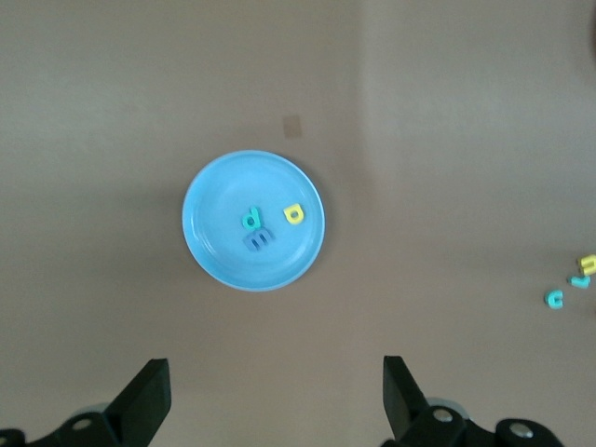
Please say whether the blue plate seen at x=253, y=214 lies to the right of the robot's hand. no
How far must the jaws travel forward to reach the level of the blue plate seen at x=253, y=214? about 14.0 in
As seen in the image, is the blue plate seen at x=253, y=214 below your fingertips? no
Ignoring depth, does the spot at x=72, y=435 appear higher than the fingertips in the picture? no
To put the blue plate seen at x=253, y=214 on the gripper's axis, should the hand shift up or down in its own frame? up
